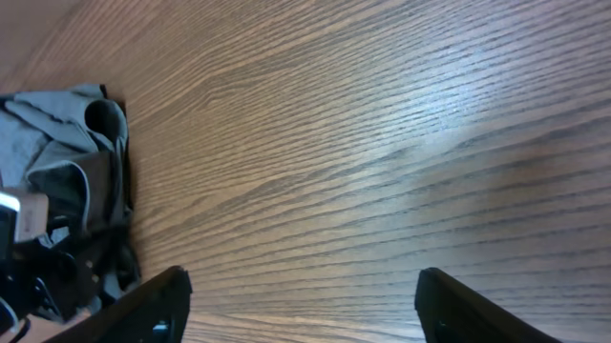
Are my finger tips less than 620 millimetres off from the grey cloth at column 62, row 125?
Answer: Yes.
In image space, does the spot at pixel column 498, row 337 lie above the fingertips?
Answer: No.
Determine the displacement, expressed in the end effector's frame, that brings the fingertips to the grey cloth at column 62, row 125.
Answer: Left: 285 millimetres / down: 31 millimetres / forward: 277 millimetres.
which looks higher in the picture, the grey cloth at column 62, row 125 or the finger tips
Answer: The grey cloth at column 62, row 125.
